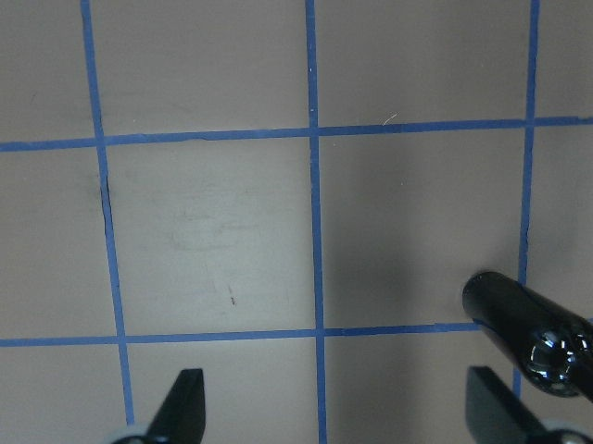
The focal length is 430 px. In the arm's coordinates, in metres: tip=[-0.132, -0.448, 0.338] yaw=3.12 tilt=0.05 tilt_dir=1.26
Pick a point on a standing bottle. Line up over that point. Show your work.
Standing bottle: pixel (536, 342)
Going straight down, the gripper lands at: (314, 228)
Error right in the picture ≈ 0.182 m
Error up in the picture ≈ -0.073 m
Picture right, in the arm's axes = (cos(yaw), sin(yaw)) = (cos(3.12), sin(3.12)) = (-1.000, 0.022)
Picture up, in the arm's axes = (-sin(yaw), cos(yaw)) = (-0.022, -1.000)
Move = error right * picture right + error up * picture up = 0.182 * (-1.000, 0.022) + (-0.073) * (-0.022, -1.000) = (-0.180, 0.077) m
New position = tip + move = (-0.132, -0.448) + (-0.180, 0.077) = (-0.312, -0.371) m
Length of the move = sqrt((-0.180)^2 + 0.077^2) = 0.196 m
Lined up before moving (within 0.02 m)? 0.196 >= 0.02, so no
